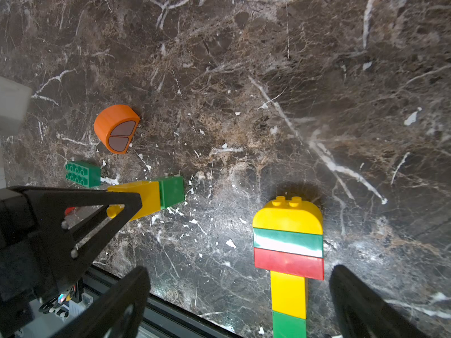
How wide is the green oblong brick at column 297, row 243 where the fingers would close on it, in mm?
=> about 18 mm
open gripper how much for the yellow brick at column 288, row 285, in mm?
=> about 33 mm
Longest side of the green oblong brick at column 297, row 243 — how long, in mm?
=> about 62 mm
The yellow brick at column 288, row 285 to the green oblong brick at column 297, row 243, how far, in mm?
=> about 41 mm
